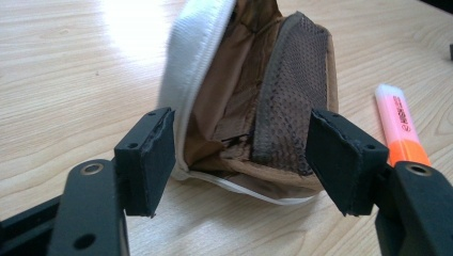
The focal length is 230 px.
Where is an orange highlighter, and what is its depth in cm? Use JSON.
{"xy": [401, 128], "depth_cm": 20.1}
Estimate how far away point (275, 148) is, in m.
0.132
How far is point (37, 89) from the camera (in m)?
0.202
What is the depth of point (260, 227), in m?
0.147
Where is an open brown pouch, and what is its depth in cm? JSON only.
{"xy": [256, 107], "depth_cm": 14.9}
